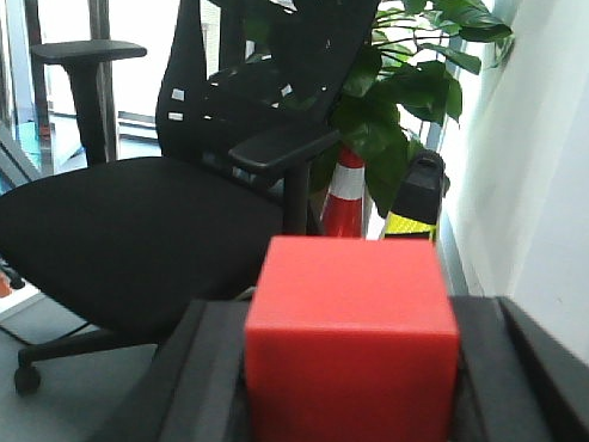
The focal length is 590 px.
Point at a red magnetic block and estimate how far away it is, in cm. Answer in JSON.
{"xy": [351, 341], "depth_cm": 8.0}
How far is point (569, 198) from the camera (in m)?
1.194
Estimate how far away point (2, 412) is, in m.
1.277
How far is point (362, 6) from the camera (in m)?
1.189
